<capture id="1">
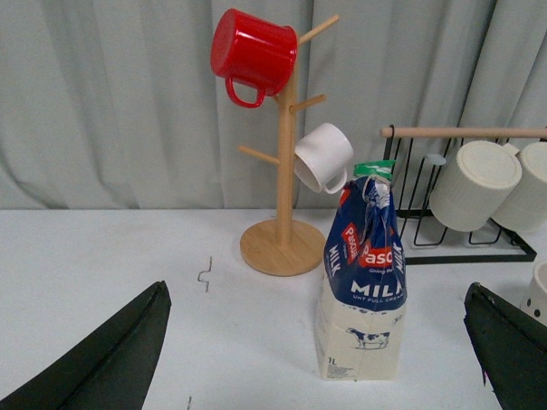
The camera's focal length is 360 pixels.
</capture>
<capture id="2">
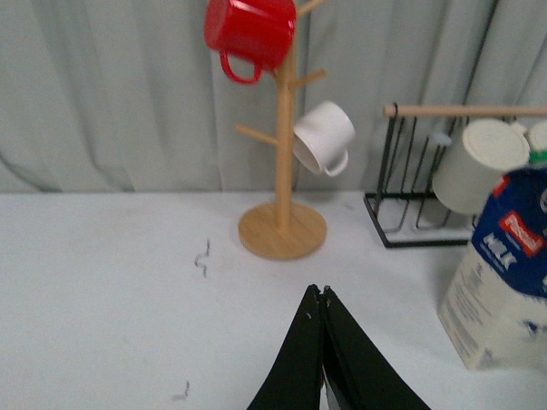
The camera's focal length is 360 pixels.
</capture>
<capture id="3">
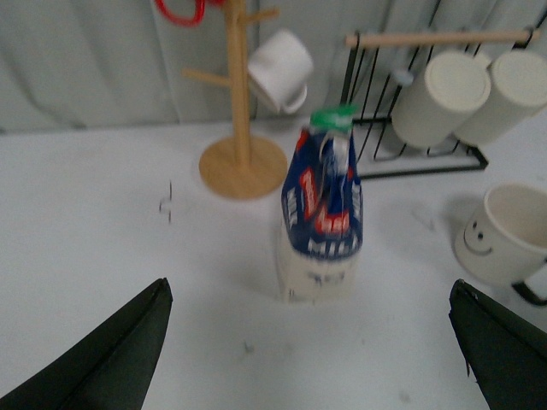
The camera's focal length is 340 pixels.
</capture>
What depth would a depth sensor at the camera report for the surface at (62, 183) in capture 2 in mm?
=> Estimated at 583 mm.
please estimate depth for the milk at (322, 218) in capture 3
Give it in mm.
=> It's 237 mm away.
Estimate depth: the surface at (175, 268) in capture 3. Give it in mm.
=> Close to 389 mm.
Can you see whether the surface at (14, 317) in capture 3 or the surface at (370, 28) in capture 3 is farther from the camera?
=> The surface at (370, 28) in capture 3, it's more distant.
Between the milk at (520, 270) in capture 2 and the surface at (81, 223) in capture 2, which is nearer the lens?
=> The milk at (520, 270) in capture 2 is nearer.
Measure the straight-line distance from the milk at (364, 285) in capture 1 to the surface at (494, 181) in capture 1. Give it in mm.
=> That's roughly 237 mm.
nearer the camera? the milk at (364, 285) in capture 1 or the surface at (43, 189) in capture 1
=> It's the milk at (364, 285) in capture 1.
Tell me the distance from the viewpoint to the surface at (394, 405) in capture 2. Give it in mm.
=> 60 mm or so.
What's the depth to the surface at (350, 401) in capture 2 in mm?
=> Depth: 66 mm.
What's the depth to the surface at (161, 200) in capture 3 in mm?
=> Depth: 450 mm.
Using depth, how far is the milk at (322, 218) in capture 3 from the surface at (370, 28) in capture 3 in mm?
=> My estimate is 334 mm.
